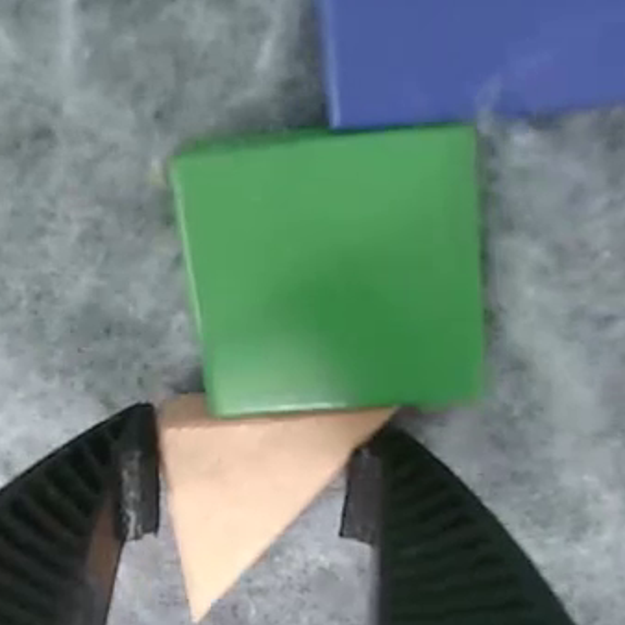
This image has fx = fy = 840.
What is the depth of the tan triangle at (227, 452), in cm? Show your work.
Actual size ≈ 2.4 cm
Edges: (172, 400), (297, 518)
Apparent size = sqrt((297 - 172)^2 + (518 - 400)^2) = 172 px
Distance from the camera = focal length * actual size / apparent size = 840 * 2.4 / 172 = 11.7 cm
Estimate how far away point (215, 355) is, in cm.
10.8
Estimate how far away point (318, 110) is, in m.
0.100
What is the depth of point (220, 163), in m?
0.098
